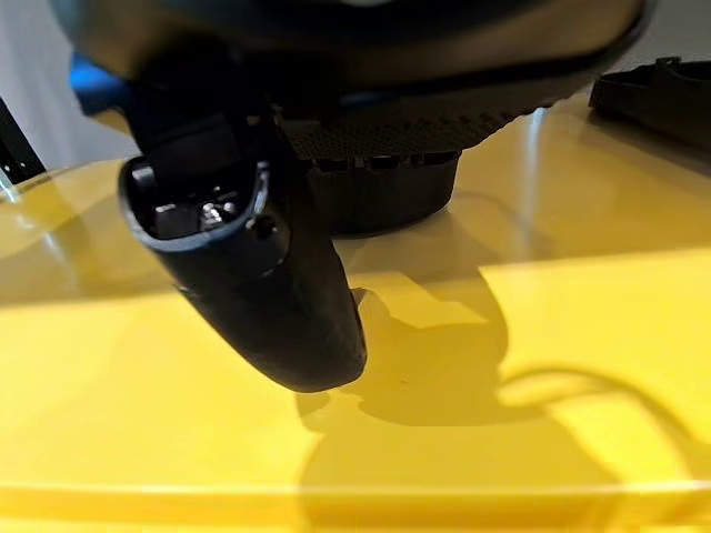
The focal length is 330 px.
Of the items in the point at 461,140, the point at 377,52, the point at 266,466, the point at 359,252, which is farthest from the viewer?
the point at 359,252

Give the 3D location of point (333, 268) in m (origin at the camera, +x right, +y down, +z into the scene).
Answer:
(-0.005, -0.002, 0.075)

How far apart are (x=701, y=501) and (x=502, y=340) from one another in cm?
6.2

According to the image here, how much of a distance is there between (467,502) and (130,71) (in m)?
0.098

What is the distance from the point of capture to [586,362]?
113 millimetres

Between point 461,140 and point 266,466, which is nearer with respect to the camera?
point 461,140

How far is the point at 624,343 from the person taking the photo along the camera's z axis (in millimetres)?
117

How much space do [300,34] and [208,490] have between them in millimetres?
112

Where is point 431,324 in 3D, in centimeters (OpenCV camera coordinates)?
(2.9, 1.8, 12.6)

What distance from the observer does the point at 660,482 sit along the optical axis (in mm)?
70

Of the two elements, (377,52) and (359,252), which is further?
(359,252)

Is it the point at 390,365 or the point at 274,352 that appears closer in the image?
the point at 274,352

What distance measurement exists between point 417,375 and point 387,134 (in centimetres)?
8.1

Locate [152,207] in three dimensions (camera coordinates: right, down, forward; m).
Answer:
(-0.036, -0.013, 0.061)

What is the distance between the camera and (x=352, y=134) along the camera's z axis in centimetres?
6.1

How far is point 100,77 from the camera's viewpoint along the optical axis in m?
0.047

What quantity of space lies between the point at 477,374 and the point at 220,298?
0.292 feet

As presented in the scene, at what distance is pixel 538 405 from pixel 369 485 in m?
0.057

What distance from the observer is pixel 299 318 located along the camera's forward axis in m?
0.066

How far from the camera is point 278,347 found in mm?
67

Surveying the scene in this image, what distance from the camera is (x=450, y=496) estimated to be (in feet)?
0.245

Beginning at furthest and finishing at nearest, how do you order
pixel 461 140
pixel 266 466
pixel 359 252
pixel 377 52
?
pixel 359 252 → pixel 266 466 → pixel 461 140 → pixel 377 52

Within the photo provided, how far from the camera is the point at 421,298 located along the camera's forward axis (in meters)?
0.136
